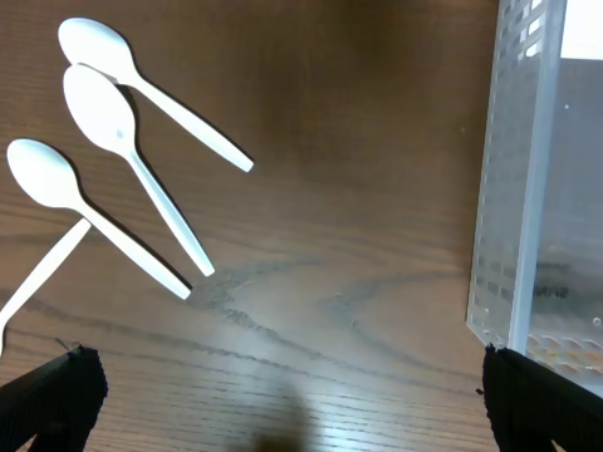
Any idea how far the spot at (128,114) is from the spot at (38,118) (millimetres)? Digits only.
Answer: 69
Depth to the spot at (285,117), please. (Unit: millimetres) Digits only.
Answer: 283
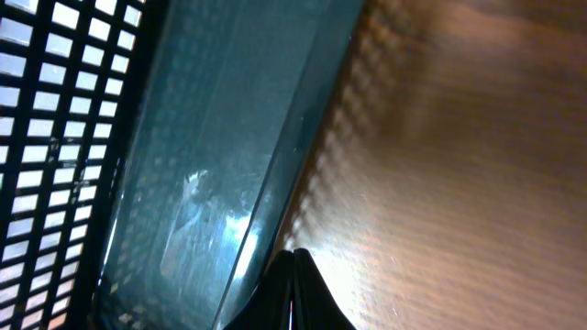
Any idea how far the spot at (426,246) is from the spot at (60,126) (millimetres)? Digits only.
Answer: 197
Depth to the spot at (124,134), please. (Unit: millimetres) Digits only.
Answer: 182
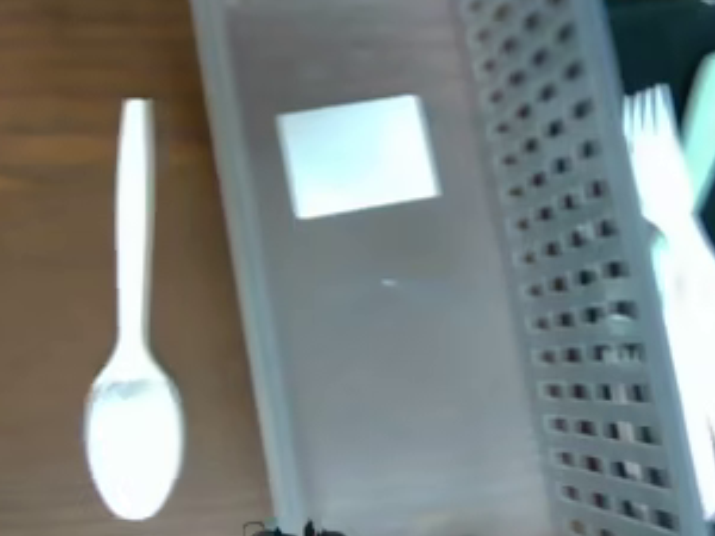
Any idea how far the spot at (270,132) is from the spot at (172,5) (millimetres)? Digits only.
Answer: 68
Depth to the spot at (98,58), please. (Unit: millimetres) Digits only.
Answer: 316
